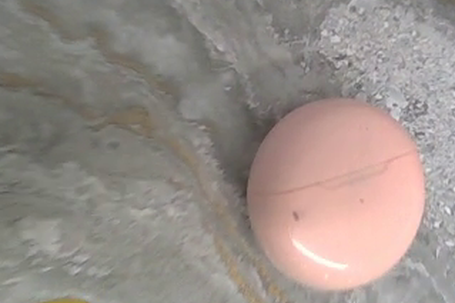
<question>How wide should I open the fingers to get around the round pink case at x=335, y=190? Round it.</question>
<answer>2 in</answer>
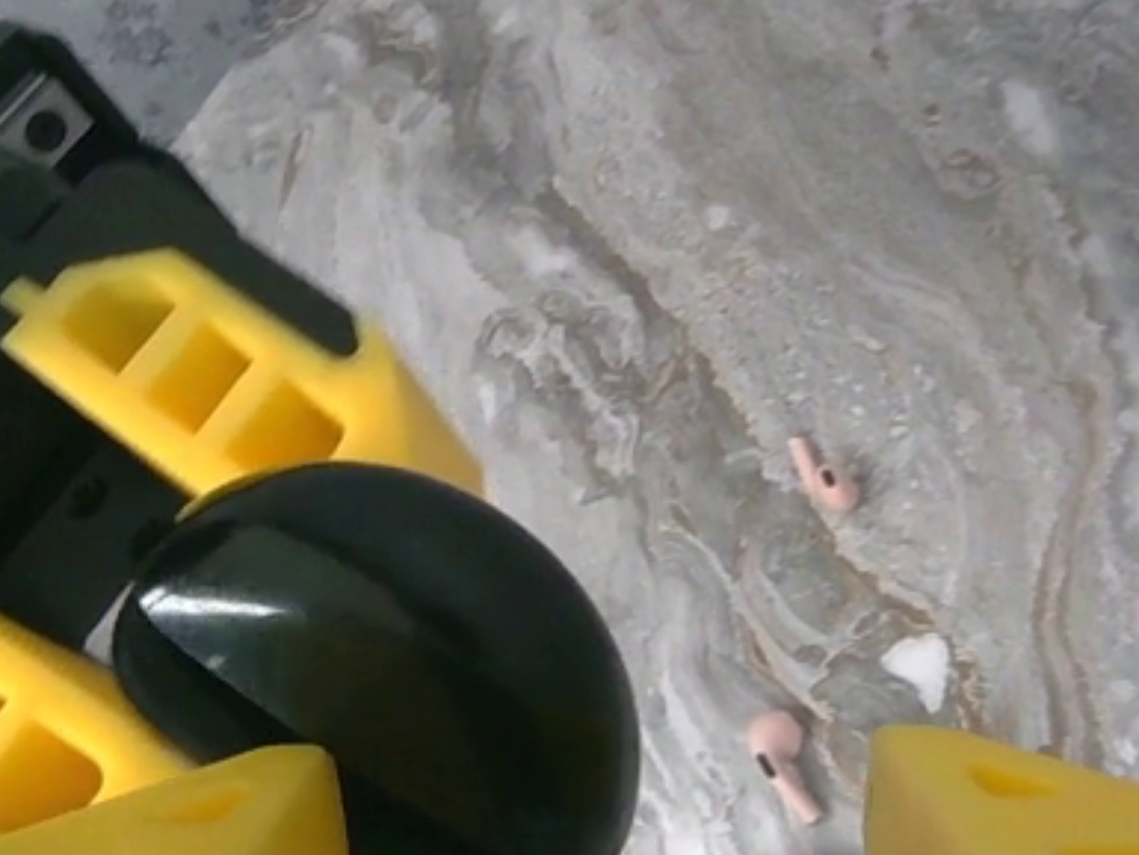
<question>How wide should I open the fingers to get around the lid at x=394, y=676? Round it.</question>
<answer>1 in</answer>
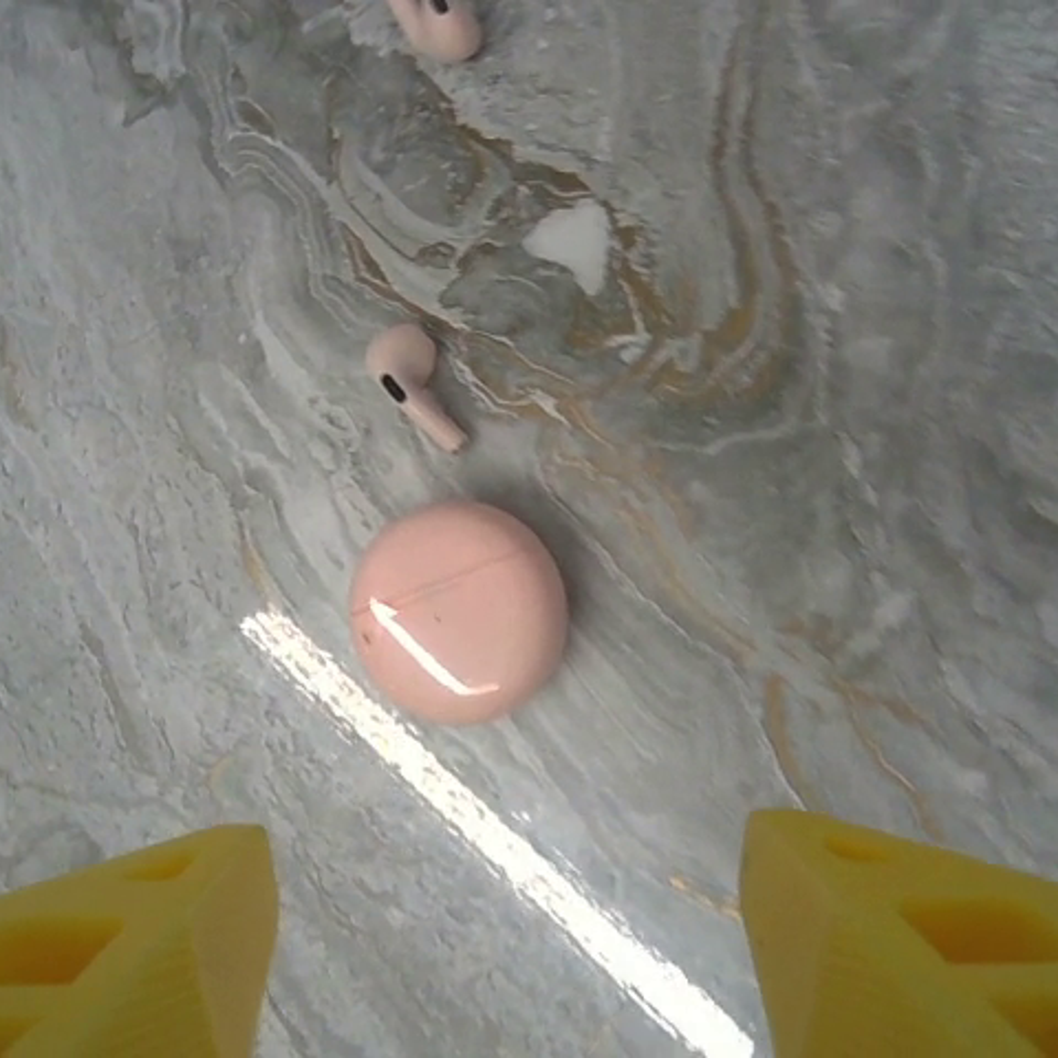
<question>How wide should I open the fingers to get around the charging case at x=459, y=611? Round it.</question>
<answer>2 in</answer>
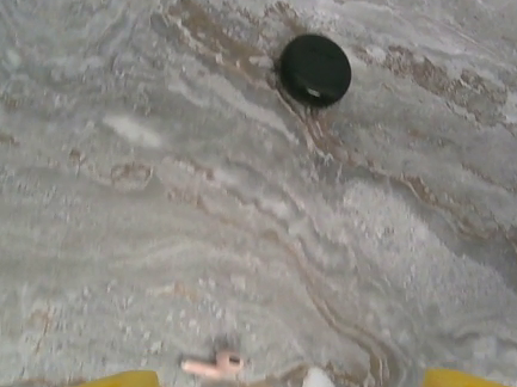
<question>How wide should I open the fingers to get around the black puck at x=314, y=68? Round it.</question>
<answer>2 in</answer>
